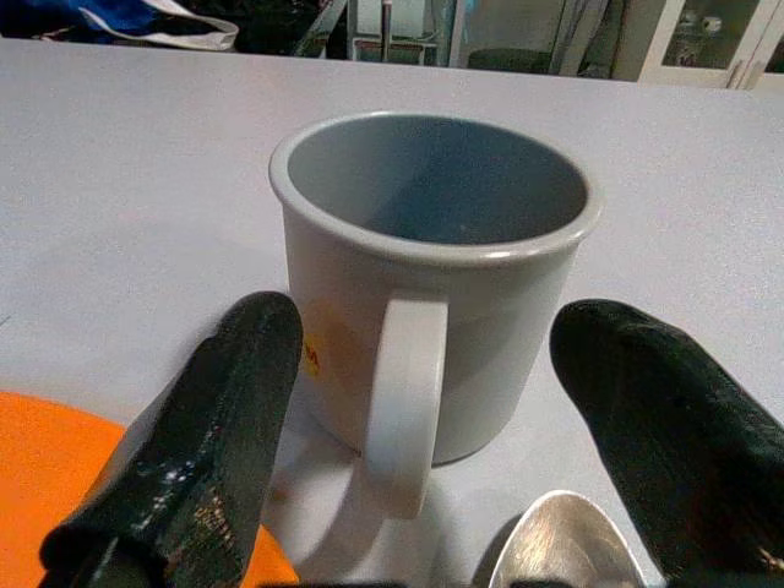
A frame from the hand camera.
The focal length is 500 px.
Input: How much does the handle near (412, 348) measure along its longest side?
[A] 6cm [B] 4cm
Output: B
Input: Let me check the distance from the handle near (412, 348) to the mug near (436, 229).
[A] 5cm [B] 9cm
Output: B
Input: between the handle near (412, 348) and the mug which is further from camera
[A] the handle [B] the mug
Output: B
